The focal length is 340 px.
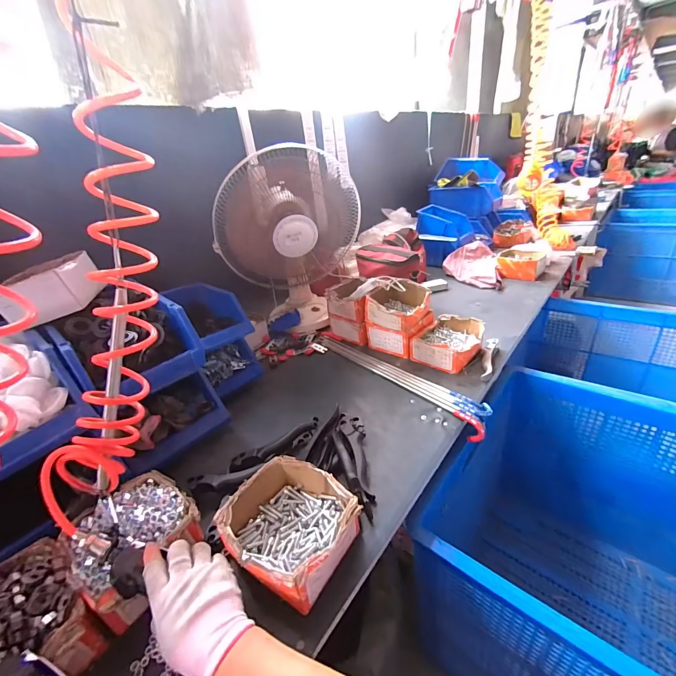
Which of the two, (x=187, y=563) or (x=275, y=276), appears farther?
(x=275, y=276)

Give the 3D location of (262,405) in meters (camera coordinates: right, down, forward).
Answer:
(-0.181, 0.162, 0.805)

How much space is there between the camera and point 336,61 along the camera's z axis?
171.2cm

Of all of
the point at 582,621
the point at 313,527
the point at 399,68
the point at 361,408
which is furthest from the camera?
the point at 399,68

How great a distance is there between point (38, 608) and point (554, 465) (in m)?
1.128

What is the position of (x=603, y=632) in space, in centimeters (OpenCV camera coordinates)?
(64.7, 71.7, 81.7)

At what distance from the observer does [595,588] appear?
2.901 ft

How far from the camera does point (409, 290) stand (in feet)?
3.134

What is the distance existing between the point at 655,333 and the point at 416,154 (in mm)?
1297

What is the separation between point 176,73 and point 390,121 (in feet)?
3.255

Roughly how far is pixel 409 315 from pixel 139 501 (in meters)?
0.658

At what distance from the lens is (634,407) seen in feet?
2.456

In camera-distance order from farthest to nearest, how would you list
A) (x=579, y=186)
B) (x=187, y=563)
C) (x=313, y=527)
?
(x=579, y=186), (x=313, y=527), (x=187, y=563)

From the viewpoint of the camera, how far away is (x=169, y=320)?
0.656 meters

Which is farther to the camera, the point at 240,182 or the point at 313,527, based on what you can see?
the point at 240,182

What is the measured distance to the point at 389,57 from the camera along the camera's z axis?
1.869 m

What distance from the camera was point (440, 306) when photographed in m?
1.151

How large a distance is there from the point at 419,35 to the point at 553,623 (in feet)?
8.351

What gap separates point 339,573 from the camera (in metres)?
0.456

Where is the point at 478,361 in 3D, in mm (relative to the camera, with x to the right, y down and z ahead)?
(346, 58, 824)

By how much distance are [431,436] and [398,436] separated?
0.205 feet

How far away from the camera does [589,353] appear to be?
1291 mm

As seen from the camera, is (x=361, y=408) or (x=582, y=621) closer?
(x=361, y=408)
